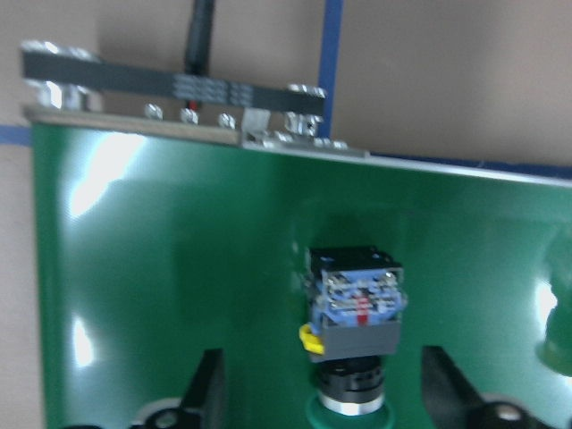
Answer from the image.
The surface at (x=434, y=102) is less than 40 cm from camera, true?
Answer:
Yes.
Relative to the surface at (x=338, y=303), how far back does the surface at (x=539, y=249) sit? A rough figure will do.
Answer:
It's 3 cm deeper.
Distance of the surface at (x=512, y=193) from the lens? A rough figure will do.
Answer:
Roughly 19 cm.
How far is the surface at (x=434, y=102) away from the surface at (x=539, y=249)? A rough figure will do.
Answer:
It comes to 11 cm.
